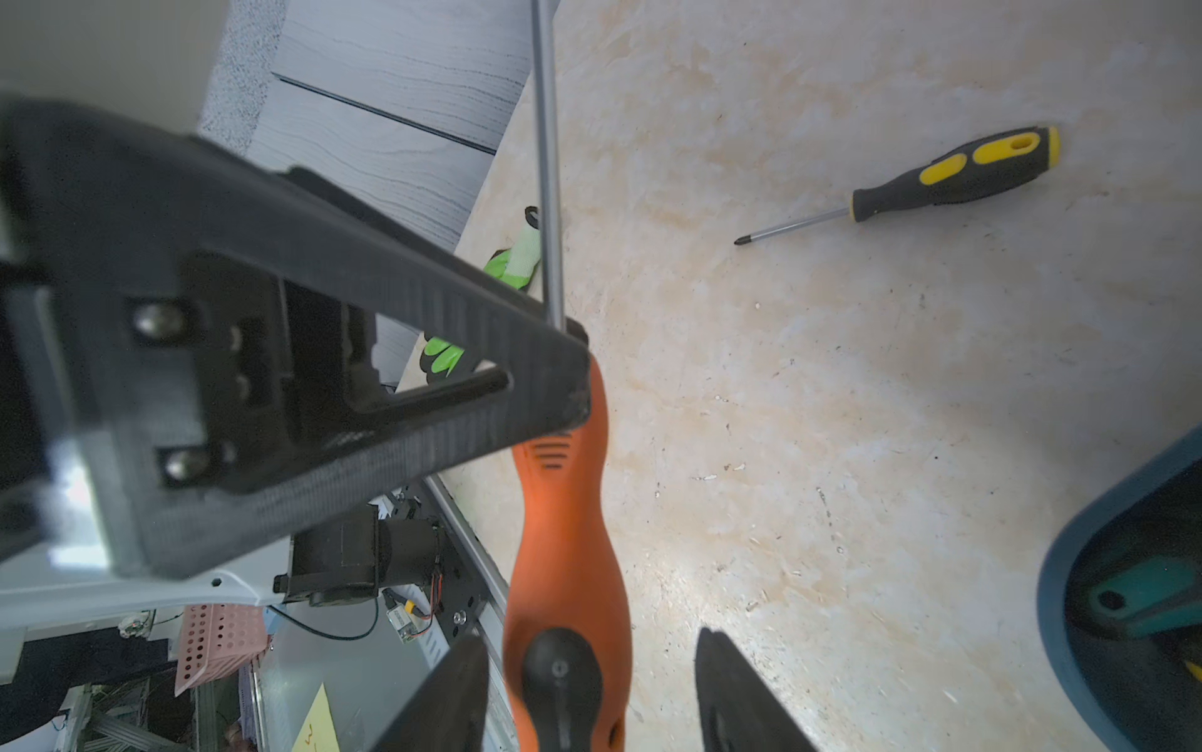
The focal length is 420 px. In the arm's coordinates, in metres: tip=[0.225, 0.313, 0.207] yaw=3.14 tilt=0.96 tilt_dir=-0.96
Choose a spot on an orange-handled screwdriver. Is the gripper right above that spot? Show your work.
Orange-handled screwdriver: pixel (563, 520)
Going straight down, the gripper lands at: (595, 638)
Offset right in the image ≈ -0.001 m
Offset up in the image ≈ 0.024 m
Image right, in the arm's axes = (cos(yaw), sin(yaw)) = (cos(3.14), sin(3.14)) = (-1.000, 0.002)
Image up, in the arm's axes = (-sin(yaw), cos(yaw)) = (-0.002, -1.000)
Move = offset right × image right + offset up × image up = -0.001 × (-1.000, 0.002) + 0.024 × (-0.002, -1.000) = (0.001, -0.024) m
New position = tip + move = (0.225, 0.313) + (0.001, -0.024) = (0.226, 0.289) m
Distance to move = √(0.001² + (-0.024)²) = 0.024 m
Lined up (within 0.02 m)? 0.024 ≥ 0.02, so no
